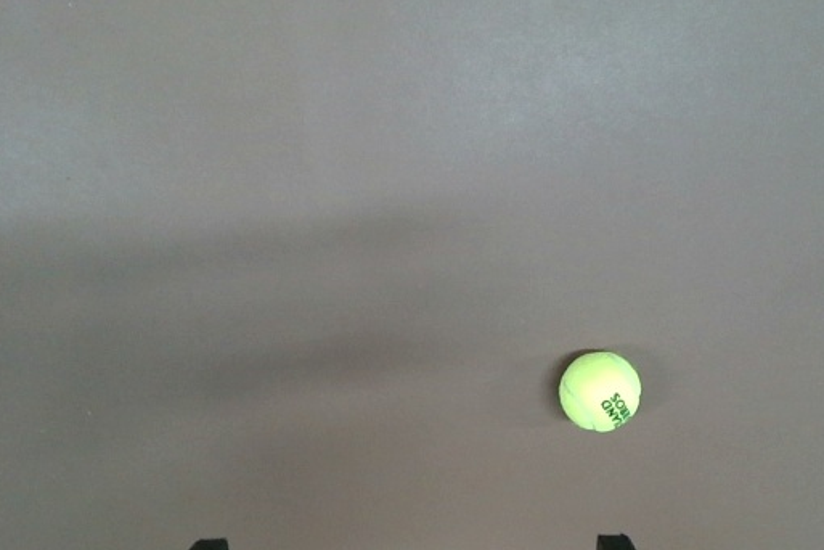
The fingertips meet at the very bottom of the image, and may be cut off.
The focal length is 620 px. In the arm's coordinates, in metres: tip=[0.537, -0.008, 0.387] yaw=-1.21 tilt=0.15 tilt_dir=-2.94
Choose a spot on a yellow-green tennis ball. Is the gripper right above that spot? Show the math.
Yellow-green tennis ball: at (599, 389)
Where the gripper would land: (449, 270)
Error right in the picture ≈ 0.125 m
Error up in the picture ≈ -0.091 m
Picture right, in the arm's axes = (cos(yaw), sin(yaw)) = (cos(-1.21), sin(-1.21)) = (0.353, -0.936)
Picture up, in the arm's axes = (-sin(yaw), cos(yaw)) = (0.936, 0.353)
Move = error right × picture right + error up × picture up = 0.125 × (0.353, -0.936) + (-0.091) × (0.936, 0.353) = (-0.041, -0.149) m
Goal = tip + move = (0.537, -0.008) + (-0.041, -0.149) = (0.496, -0.157) m
Distance to move = √((-0.041)² + (-0.149)²) = 0.155 m
Lined up (within 0.02 m)? 0.155 ≥ 0.02, so no
